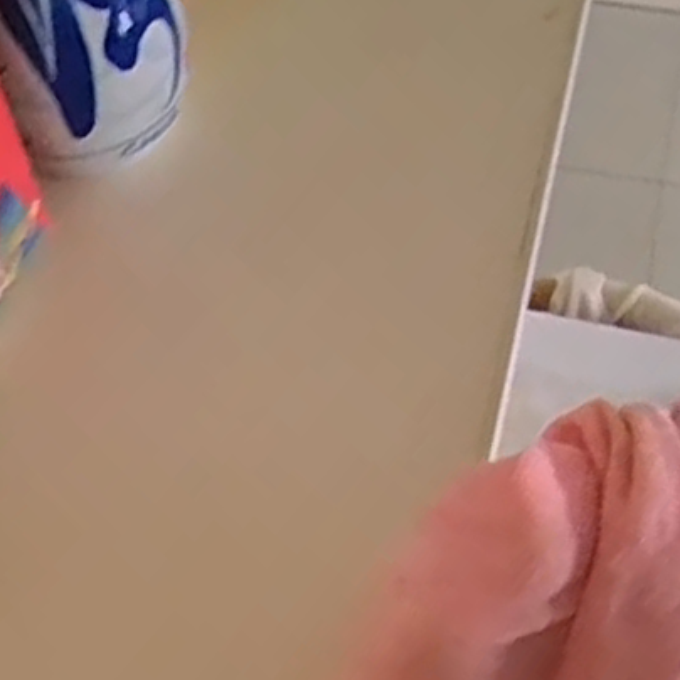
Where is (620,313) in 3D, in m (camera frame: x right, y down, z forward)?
(0.313, -0.031, 1.244)

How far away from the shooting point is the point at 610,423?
0.243 meters

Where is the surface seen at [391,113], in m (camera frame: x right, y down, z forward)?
(0.043, -0.192, 0.916)

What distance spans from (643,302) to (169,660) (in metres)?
0.865

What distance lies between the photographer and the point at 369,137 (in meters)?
0.940

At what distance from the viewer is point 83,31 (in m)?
0.376

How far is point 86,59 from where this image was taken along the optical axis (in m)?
0.384

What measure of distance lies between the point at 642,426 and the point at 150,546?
1.029 ft

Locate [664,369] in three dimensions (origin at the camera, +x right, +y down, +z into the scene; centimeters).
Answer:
(33.6, 2.9, 115.8)

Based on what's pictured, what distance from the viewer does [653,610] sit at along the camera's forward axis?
23.8 cm

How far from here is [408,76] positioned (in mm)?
885

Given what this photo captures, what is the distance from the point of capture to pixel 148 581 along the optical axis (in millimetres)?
496

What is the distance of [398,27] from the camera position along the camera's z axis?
2.803 feet

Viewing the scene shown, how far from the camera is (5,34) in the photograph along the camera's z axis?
372 millimetres
